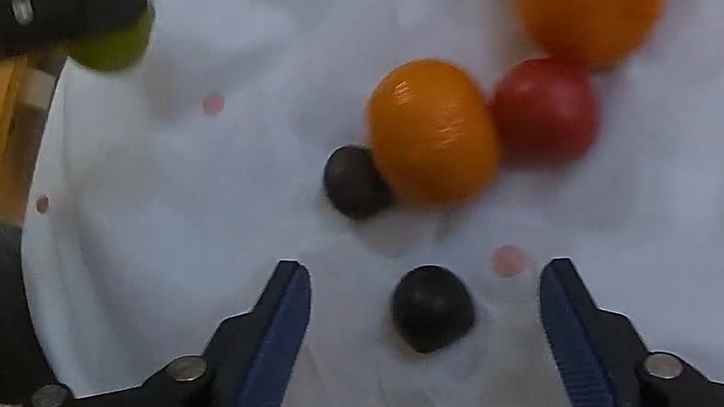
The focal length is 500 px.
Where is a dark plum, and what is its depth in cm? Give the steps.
Location: (433, 308)
Edges: (406, 273), (454, 343)
Size in pixels = √((454 − 406)² + (343 − 273)²) = 85 px
Real size ≈ 2.4 cm
Distance = focal length × real size ÷ size in pixels = 500 × 2.4 ÷ 85 = 14.1 cm
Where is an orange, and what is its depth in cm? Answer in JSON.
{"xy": [433, 132], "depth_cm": 12.7}
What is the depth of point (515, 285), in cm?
13.8
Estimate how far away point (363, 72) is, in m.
0.171
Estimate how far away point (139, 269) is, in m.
0.165
